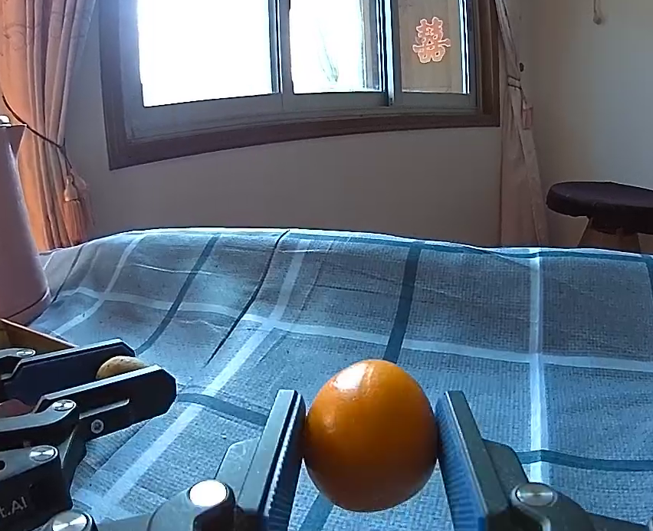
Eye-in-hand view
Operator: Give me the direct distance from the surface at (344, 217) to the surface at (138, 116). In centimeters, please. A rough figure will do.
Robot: 83 cm.
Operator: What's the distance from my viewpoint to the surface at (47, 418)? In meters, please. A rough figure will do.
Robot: 0.12 m.
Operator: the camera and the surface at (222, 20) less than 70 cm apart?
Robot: No.
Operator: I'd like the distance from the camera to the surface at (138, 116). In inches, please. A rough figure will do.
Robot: 47 in.
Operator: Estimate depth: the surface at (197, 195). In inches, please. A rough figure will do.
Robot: 53 in.
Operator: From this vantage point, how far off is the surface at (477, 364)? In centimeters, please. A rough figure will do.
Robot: 31 cm.
